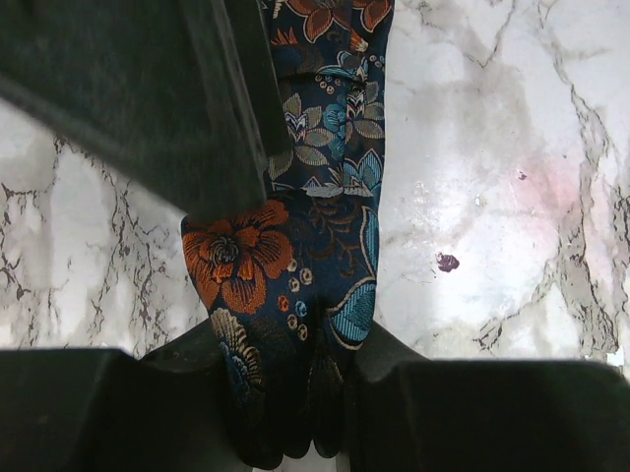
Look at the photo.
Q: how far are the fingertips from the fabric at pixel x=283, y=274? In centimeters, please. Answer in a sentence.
Measured from the fingertips, the fabric at pixel x=283, y=274 is 7.5 cm away.
